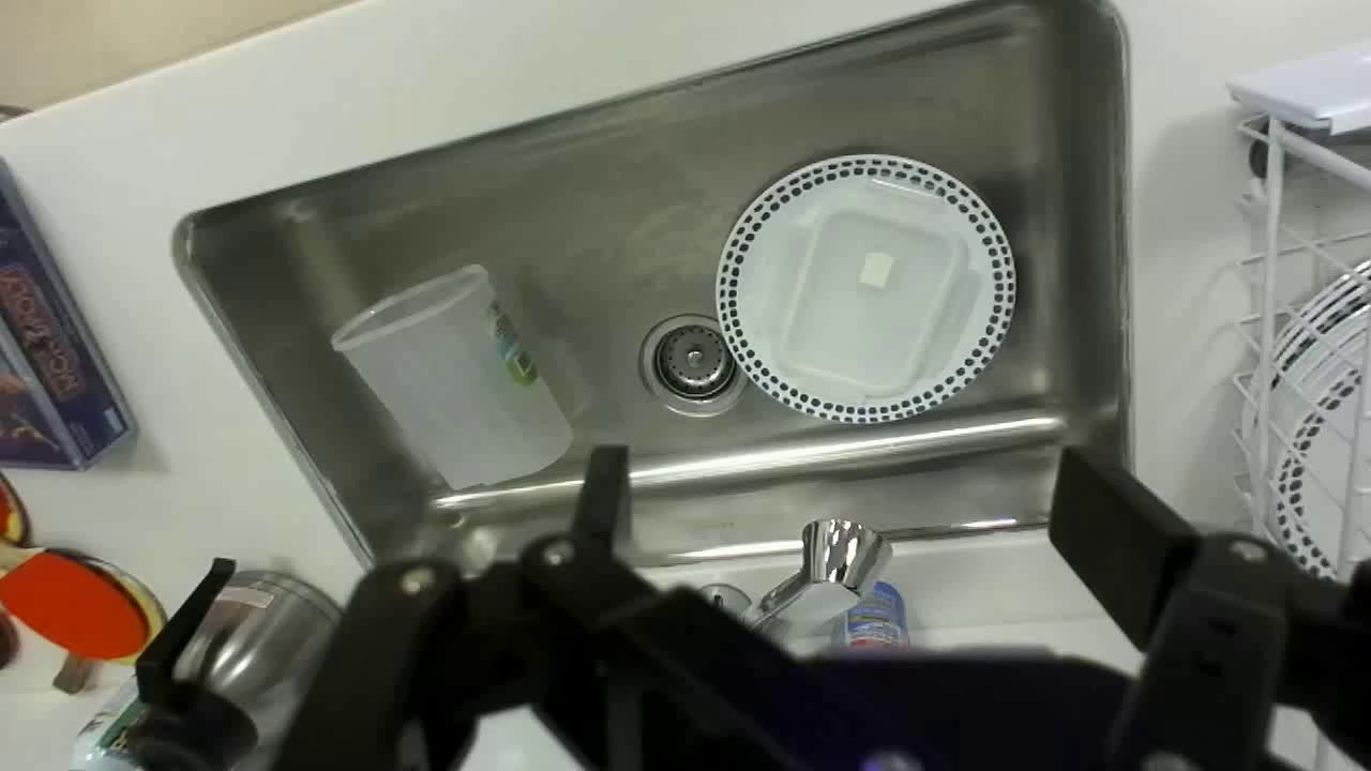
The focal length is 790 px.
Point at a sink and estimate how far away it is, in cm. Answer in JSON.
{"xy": [600, 257], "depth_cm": 76.4}
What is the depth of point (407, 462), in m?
0.90
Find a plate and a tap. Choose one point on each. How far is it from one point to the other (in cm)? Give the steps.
Plate: pixel (739, 289), depth ≈ 75.0 cm
Tap: pixel (841, 556), depth ≈ 49.7 cm
Difference across the image ≈ 20.7 cm
Depth difference = 75.0 − 49.7 = 25.3 cm
Straight-line distance = √(difference across the image² + depth difference²) = √(20.7² + 25.3²) = 32.7 cm
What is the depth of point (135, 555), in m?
0.86
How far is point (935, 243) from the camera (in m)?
0.69
